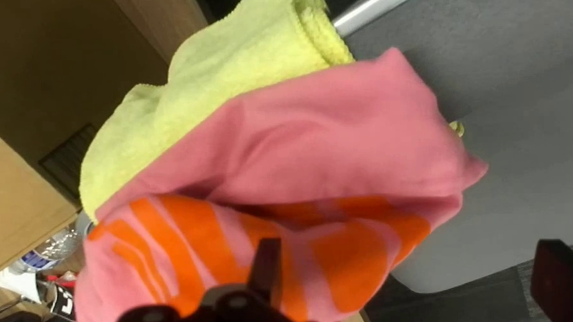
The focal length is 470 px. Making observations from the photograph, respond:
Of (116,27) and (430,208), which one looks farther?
(116,27)

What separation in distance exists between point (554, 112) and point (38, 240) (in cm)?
67.9

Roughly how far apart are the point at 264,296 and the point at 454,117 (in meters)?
0.14

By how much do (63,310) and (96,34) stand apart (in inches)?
20.51

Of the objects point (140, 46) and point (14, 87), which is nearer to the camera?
point (14, 87)

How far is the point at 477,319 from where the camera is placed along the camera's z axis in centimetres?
159.8

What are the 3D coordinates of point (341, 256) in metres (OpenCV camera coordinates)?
(0.021, 0.037, 0.176)

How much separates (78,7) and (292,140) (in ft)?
1.31

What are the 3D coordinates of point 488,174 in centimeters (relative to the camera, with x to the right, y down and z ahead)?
(32.9, 2.2, 74.5)

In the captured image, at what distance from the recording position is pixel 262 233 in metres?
0.17

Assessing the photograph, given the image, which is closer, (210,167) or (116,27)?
(210,167)

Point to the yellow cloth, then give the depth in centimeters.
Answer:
(228, 60), 21.0 centimeters

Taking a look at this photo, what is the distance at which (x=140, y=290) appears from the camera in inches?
7.66

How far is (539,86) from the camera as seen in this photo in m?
0.67

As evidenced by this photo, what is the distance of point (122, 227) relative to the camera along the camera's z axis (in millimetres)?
188

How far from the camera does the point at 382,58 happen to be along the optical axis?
0.574ft

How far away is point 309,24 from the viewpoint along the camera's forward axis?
0.19 m

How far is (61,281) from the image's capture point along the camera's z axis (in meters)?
0.78
